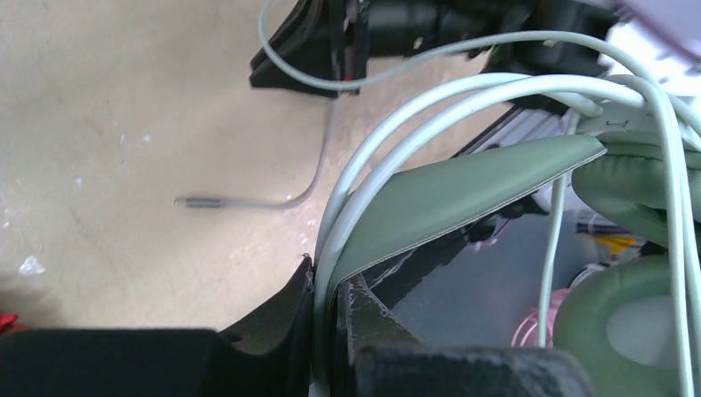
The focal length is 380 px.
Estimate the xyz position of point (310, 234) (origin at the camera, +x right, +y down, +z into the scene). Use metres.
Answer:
(-0.051, 0.046, 0.486)

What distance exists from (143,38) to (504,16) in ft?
1.100

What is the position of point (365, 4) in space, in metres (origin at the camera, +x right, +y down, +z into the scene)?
(0.010, -0.133, 0.260)

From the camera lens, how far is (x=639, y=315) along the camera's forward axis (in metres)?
0.165

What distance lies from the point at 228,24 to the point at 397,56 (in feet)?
0.722

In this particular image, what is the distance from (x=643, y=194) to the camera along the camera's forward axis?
0.147 metres

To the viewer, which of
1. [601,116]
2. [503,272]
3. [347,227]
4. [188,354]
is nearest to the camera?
[188,354]

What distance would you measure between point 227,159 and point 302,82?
14.5cm

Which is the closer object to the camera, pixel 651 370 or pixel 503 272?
pixel 651 370

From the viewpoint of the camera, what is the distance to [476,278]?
0.645 metres

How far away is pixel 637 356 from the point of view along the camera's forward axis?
6.32 inches

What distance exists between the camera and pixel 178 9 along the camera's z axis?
0.394m

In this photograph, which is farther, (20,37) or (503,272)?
(503,272)

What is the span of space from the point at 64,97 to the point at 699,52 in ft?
1.684

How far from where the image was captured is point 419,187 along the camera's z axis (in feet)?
0.425

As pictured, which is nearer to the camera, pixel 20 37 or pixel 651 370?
pixel 651 370

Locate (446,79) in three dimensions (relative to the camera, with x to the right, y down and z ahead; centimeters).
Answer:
(15.3, -18.9, 60.1)

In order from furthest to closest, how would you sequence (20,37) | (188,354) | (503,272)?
(503,272)
(20,37)
(188,354)

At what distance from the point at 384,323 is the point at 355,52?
245 millimetres

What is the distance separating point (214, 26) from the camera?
0.414 m

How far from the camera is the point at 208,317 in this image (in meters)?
0.423

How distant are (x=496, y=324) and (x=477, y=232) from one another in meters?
0.180

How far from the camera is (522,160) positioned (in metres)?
0.129
